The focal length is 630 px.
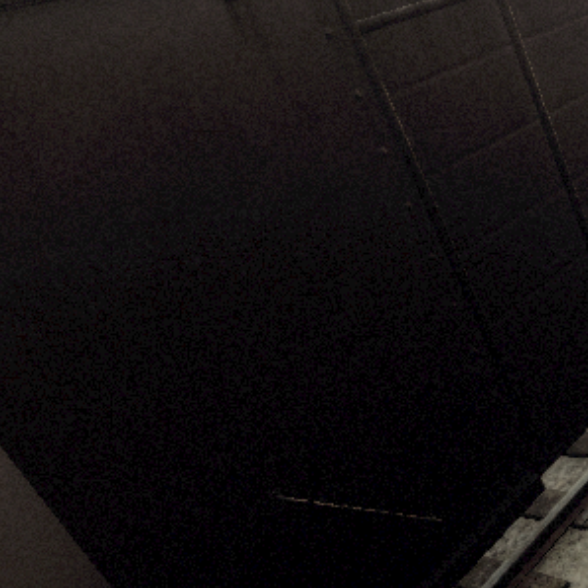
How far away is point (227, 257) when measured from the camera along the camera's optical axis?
10.9 ft

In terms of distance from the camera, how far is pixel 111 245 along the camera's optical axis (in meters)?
3.09

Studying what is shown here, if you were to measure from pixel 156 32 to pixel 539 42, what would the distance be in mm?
2774

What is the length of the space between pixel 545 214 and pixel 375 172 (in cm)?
149

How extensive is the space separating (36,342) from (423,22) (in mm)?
2923

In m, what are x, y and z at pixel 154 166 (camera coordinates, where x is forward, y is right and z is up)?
(3.24, -0.58, 0.54)

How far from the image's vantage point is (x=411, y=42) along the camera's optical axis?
4.09m

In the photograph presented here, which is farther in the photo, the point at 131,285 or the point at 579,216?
the point at 579,216

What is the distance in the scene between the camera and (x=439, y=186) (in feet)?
13.3

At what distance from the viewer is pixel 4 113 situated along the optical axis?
301 centimetres

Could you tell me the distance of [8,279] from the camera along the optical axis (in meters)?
2.90

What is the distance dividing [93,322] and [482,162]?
104 inches

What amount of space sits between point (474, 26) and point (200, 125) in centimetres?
213

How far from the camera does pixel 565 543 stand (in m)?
4.94

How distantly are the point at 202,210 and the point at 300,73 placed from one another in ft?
3.18

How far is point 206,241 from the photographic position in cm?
329

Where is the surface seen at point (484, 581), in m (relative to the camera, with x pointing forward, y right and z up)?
(4.98, 1.65, -2.50)

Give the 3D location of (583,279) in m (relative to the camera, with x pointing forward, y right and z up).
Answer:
(4.57, 2.22, 0.12)

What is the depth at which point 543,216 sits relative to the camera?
14.6 ft
